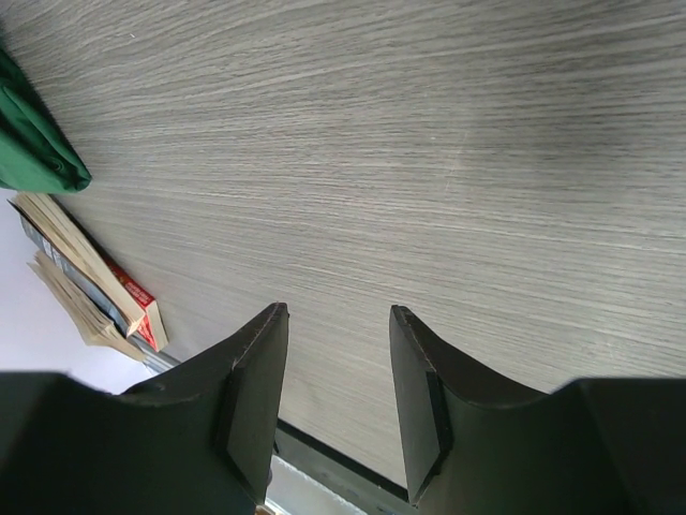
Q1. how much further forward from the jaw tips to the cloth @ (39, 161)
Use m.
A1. 0.227 m

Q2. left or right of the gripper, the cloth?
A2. left

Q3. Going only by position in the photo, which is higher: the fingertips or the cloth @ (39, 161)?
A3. the cloth @ (39, 161)

